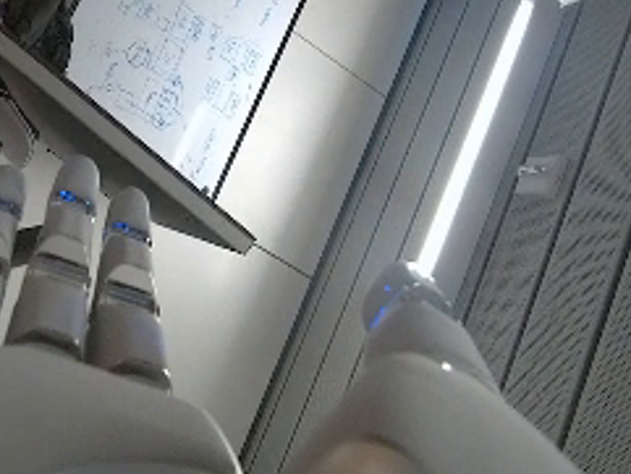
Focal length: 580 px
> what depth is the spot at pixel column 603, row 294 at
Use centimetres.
The depth is 170.6 centimetres.
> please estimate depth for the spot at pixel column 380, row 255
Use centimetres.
It's roughly 243.1 centimetres from the lens.
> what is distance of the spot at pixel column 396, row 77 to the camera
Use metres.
2.828 metres or so.
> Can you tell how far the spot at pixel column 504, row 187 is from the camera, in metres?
Approximately 2.088 metres.
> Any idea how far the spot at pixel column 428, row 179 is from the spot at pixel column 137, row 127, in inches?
Around 44.2 inches.
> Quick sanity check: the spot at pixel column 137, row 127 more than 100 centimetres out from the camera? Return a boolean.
True
